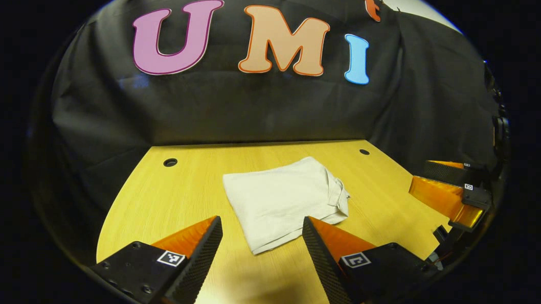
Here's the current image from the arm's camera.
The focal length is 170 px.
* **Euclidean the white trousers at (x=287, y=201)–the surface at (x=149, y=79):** 57.9 cm.
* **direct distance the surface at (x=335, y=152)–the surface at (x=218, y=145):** 50.8 cm.
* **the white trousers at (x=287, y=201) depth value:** 36.0 cm.
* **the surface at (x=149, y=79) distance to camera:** 36.8 cm.
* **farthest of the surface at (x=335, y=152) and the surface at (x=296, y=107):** The surface at (x=335, y=152).
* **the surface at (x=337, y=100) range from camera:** 59.7 cm.
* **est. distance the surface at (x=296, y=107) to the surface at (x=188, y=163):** 45.1 cm.
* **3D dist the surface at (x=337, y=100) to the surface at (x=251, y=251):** 64.8 cm.
